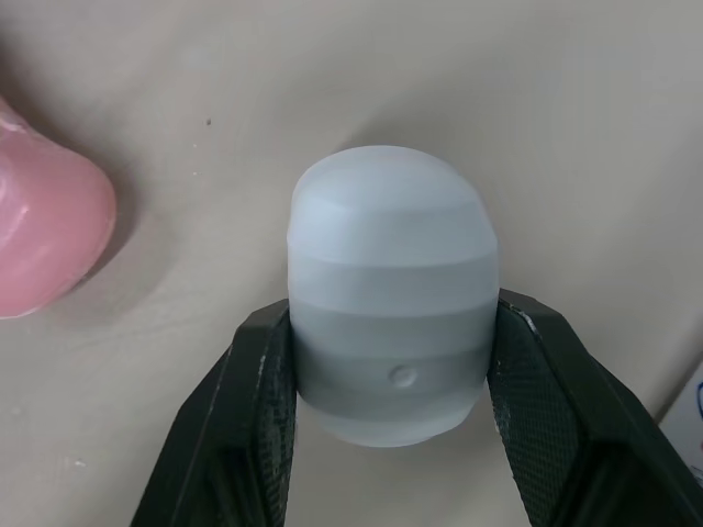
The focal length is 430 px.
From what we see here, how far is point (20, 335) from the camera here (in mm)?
113

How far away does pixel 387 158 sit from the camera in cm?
8.8

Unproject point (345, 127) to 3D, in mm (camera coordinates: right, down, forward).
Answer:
(-2, -36, 112)

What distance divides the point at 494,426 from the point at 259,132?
0.092 m

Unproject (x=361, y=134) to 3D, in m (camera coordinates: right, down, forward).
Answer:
(0.003, -0.034, 0.112)

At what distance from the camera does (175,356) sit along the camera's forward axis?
112 mm

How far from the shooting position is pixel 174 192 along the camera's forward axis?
11.4cm

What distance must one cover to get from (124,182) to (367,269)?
0.249 feet

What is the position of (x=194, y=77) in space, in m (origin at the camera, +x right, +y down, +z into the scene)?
(-0.042, -0.050, 0.114)

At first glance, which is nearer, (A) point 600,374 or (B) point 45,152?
(A) point 600,374

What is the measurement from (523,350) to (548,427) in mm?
14

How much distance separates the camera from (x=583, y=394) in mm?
62

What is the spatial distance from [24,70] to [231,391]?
109mm

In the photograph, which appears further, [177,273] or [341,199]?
[177,273]

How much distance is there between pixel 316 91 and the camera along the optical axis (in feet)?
0.370

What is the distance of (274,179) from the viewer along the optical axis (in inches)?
4.44

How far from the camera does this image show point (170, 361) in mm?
112

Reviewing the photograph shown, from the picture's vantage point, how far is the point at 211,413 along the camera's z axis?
64 mm

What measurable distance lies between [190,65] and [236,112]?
18 millimetres

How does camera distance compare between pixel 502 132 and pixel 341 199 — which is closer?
pixel 341 199

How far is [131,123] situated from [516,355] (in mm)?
110
